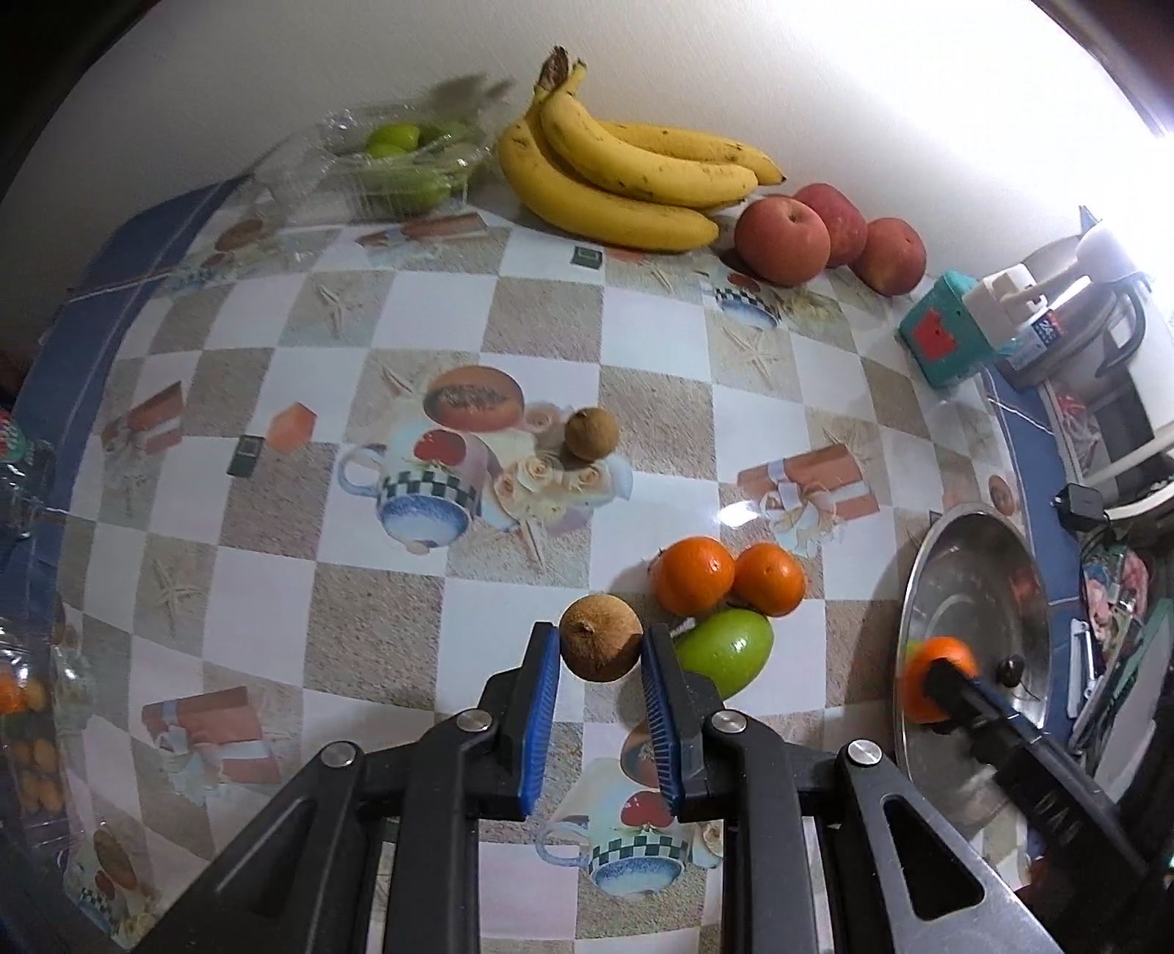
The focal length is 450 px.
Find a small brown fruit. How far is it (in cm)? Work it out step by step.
Pixel: (600, 637)
Endpoints: (601, 594), (601, 682)
Size in pixels = 682 - 594 = 88 px
Real size ~ 2.6 cm
Distance = focal length * real size / size in pixels = 450 * 2.6 / 88 = 13.3 cm
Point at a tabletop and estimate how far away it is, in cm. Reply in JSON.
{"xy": [221, 588], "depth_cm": 17.1}
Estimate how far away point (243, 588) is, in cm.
17.5
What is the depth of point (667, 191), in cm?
24.0
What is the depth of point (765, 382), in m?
0.262
